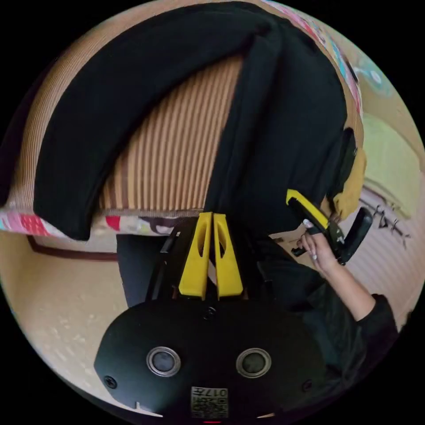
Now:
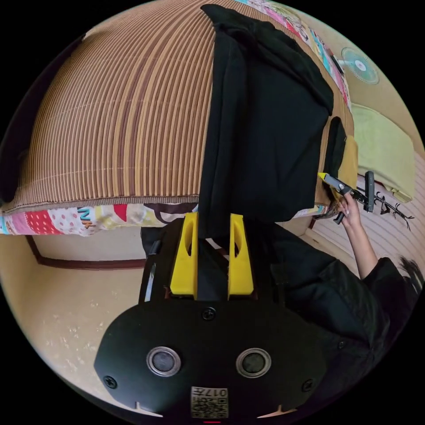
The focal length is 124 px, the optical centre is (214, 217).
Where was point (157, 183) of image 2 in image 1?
[153, 196]
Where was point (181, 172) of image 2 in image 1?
[181, 185]
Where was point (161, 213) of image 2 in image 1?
[157, 226]
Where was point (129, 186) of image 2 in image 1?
[122, 198]
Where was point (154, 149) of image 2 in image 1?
[151, 157]
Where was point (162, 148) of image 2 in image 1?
[160, 156]
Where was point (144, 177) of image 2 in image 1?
[138, 189]
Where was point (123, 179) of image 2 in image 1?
[115, 190]
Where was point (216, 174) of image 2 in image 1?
[219, 189]
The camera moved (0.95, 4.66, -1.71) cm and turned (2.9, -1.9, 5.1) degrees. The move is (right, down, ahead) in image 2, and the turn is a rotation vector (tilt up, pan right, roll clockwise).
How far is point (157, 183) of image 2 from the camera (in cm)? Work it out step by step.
Same point in image 1: (153, 196)
Lens distortion: too large to triangulate
Depth by eye ≈ 21.5 cm
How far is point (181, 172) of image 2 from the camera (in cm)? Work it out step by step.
Same point in image 1: (181, 185)
Lens distortion: small
Without the rotation = (181, 185) rotated by (-2.9, 1.9, -5.1) degrees = (183, 195)
Parallax in y = 195 − 172 = 23 px
Pixels from centre = 195 − 217 = -22 px
Depth = (focal length × move down − pixels from centre × move ahead) / parallax = (124 × 4.66 − (-22) × (-1.71)) / 23 = (577.84 − 37.62) / 23 = 540.22 / 23 = 23.5 cm
